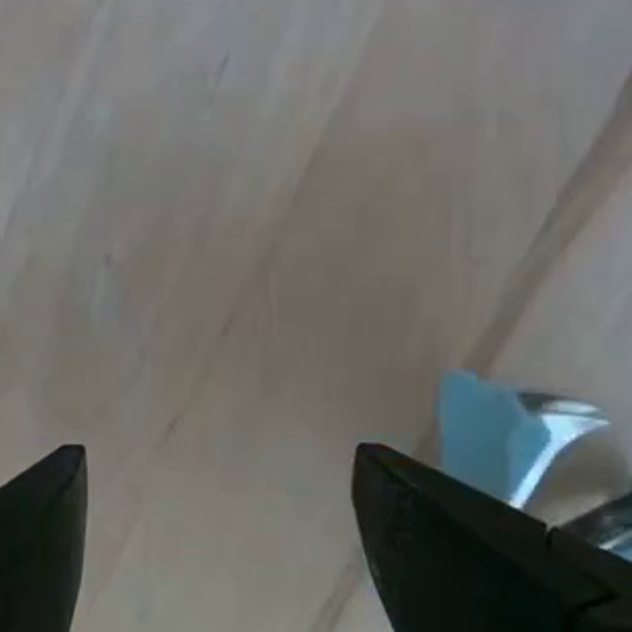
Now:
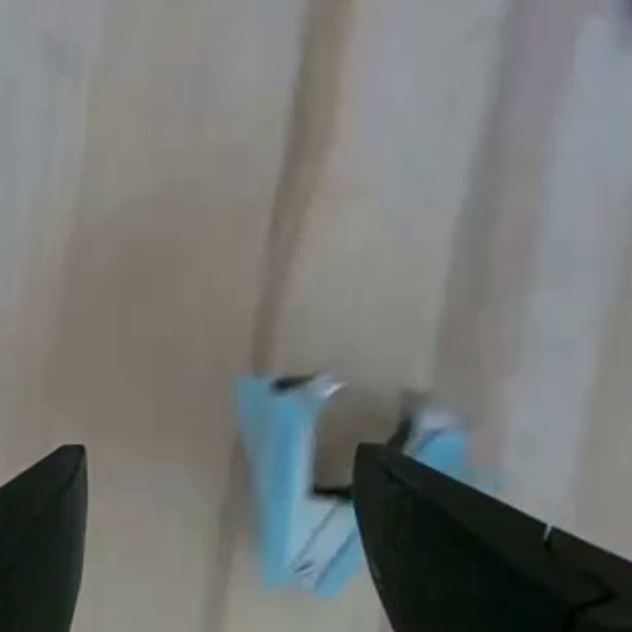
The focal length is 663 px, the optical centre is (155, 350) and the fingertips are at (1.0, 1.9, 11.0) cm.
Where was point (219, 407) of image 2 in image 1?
[415, 407]
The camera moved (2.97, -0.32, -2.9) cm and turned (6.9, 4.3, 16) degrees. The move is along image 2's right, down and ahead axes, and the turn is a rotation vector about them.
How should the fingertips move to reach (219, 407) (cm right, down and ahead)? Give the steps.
Match in image 1: (415, 407)
Lens distortion: small
Without the rotation = (415, 407) rotated by (-6.9, -4.3, -16) degrees = (379, 418)
Disparity in x = 379 − 219 = 160 px
Pixels from centre = 379 − 155 = 224 px
Depth = (focal length × move right − pixels from centre × move ahead) ÷ disparity = (663 × 2.97 − 224 × (-2.9)) ÷ 160 = (1969.11 − (-649.6)) ÷ 160 = 2618.71 ÷ 160 = 16.4 cm
Right of the camera = (x − centre x) × depth ÷ focal length = (219 − 155) × 16.4 ÷ 663 = 1.6 cm
Down from the camera = (y − centre y) × depth ÷ focal length = (407 − 350) × 16.4 ÷ 663 = 1.4 cm
Offset = (right, down, depth) − fingertips = (1.6, 1.4, 16.4) − (1.0, 1.9, 11.0) = (0.6, -0.5, 5.4) cm
Between the fingers? no
